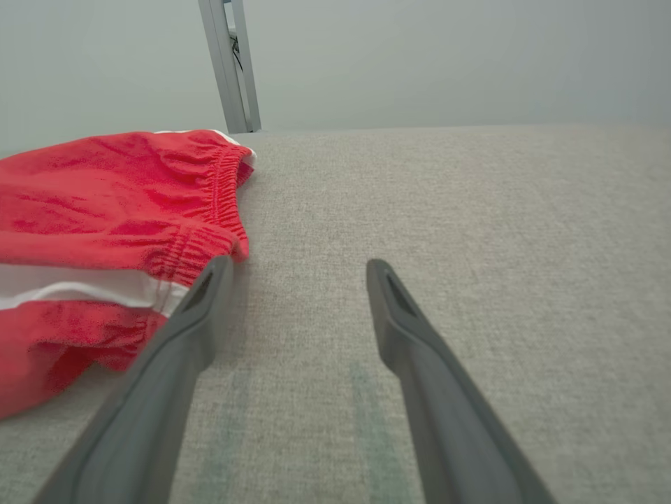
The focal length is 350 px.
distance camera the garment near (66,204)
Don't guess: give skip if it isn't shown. 16.7 cm
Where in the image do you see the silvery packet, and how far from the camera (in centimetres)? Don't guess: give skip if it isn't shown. skip
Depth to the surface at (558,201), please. 22.7 cm
